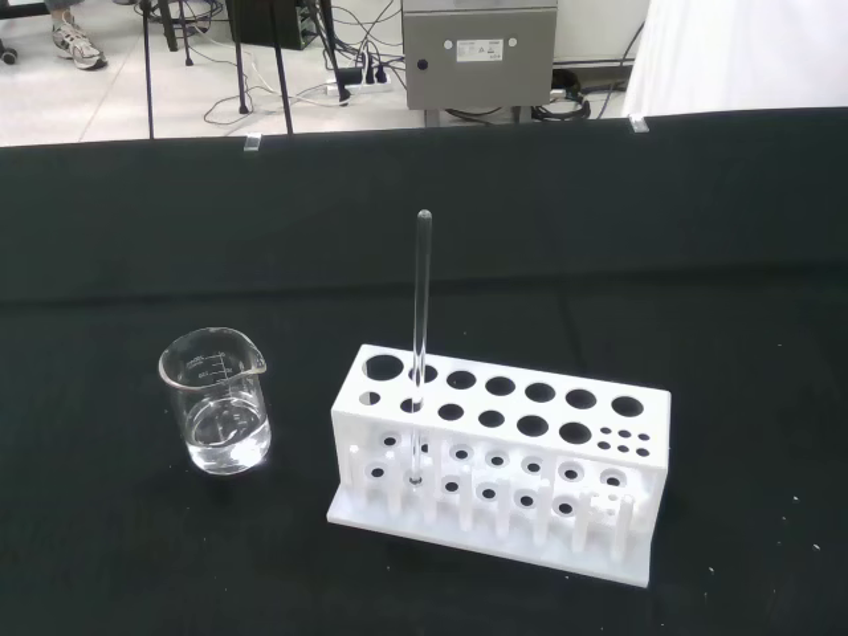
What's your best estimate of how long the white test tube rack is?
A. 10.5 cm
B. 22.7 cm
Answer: B
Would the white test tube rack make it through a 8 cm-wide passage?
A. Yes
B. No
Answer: B
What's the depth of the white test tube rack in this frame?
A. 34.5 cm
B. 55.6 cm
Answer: B
